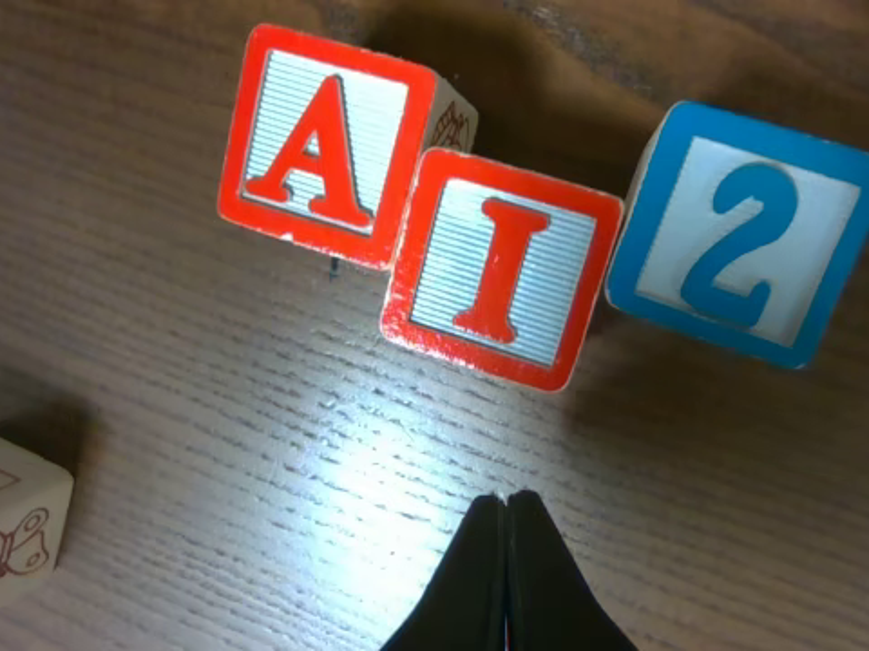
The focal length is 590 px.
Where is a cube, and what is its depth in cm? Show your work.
Location: (509, 232)
Edges: (468, 365), (526, 171)
Size in the image = sqrt((526 - 468)^2 + (365 - 171)^2) = 202 px
True size: about 2.9 cm
Distance = focal length * true size / size in the image = 590 * 2.9 / 202 = 8.5 cm
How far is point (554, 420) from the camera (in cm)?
11.8
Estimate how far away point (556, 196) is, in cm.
8.2
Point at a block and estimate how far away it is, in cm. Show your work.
Location: (754, 198)
Edges: (630, 194), (852, 268)
Size in the image = sqrt((852 - 630)^2 + (268 - 194)^2) = 234 px
True size: about 3.1 cm
Distance = focal length * true size / size in the image = 590 * 3.1 / 234 = 7.8 cm
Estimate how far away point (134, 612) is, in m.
0.144
